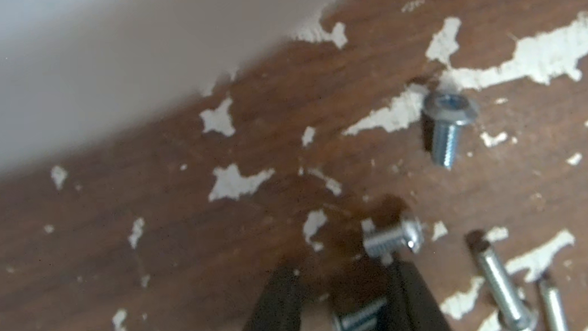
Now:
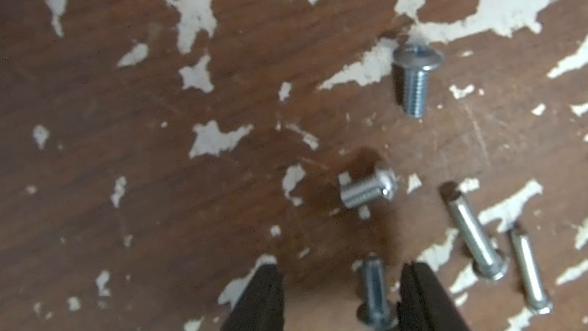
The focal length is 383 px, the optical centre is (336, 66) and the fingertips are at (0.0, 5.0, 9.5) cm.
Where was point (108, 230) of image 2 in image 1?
[125, 270]
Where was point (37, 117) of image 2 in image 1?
[55, 158]
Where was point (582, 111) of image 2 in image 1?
out of view
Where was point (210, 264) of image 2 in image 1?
[228, 306]
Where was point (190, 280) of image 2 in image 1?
[207, 320]
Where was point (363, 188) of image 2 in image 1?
[387, 237]
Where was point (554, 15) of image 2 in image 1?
out of view
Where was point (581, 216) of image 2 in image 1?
out of view
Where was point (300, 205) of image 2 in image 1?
[321, 251]
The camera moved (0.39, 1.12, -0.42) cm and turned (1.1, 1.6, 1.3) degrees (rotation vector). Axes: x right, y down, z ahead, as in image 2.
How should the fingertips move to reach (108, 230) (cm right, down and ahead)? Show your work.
Match in image 1: (125, 270)
Lens distortion: small
Without the rotation = (125, 270) rotated by (-1.1, -1.6, -1.3) degrees = (113, 288)
Disparity in y = 288 - 230 = 58 px
Pixels from centre = 288 - 66 = 222 px
Depth = (focal length * move down - pixels from centre * move ahead) / disparity = (383 * 1.12 - 222 * (-0.42)) / 58 = (428.96 - (-93.24)) / 58 = 522.2 / 58 = 9.0 cm
Right of the camera ≈ -5.4 cm
Down from the camera ≈ 3.6 cm
Offset = (right, down, depth) - fingertips = (-5.4, 3.6, 9.0) - (0.0, 5.0, 9.5) = (-5.4, -1.4, -0.5) cm
Between the fingers? no
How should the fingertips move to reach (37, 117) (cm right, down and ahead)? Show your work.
Match in image 1: (55, 158)
Lens distortion: small
Without the rotation = (55, 158) rotated by (-1.1, -1.6, -1.3) degrees = (39, 175)
Disparity in y = 175 - 117 = 58 px
Pixels from centre = 175 - 66 = 109 px
Depth = (focal length * move down - pixels from centre * move ahead) / disparity = (383 * 1.12 - 109 * (-0.42)) / 58 = (428.96 - (-45.78)) / 58 = 474.74 / 58 = 8.2 cm
Right of the camera = (x - centre x) * depth / focal length = (37 - 336) * 8.2 / 383 = -6.4 cm
Down from the camera = (y - centre y) * depth / focal length = (117 - 66) * 8.2 / 383 = 1.1 cm
Offset = (right, down, depth) - fingertips = (-6.4, 1.1, 8.2) - (0.0, 5.0, 9.5) = (-6.4, -3.9, -1.3) cm
Between the fingers? no
